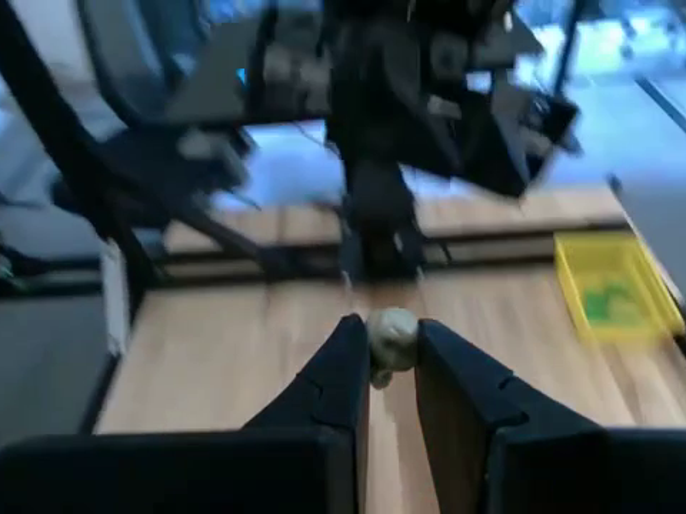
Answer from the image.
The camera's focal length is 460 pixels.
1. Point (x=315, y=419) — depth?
2.4 in.
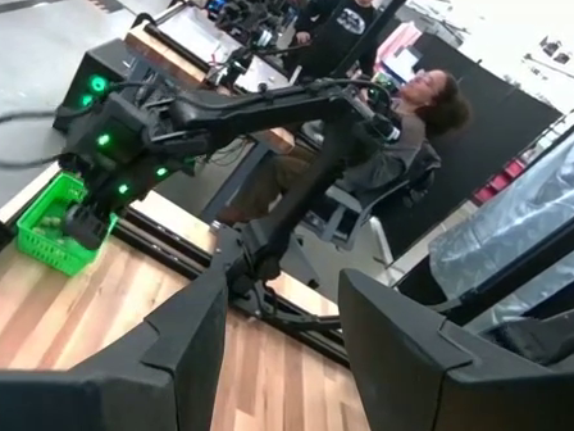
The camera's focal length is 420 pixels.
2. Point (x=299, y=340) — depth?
32.7 in.
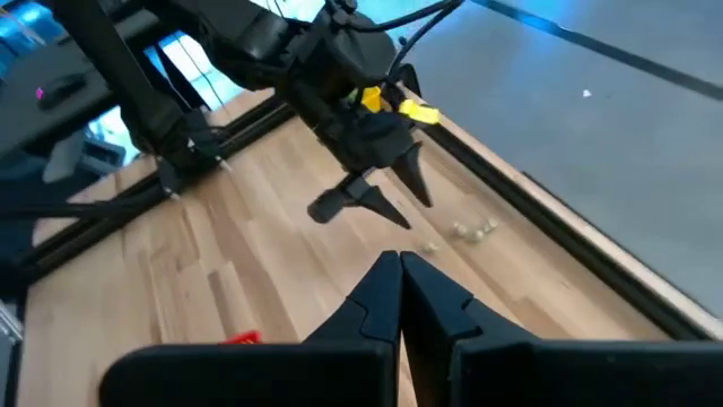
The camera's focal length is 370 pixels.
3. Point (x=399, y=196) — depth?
21.0 in.
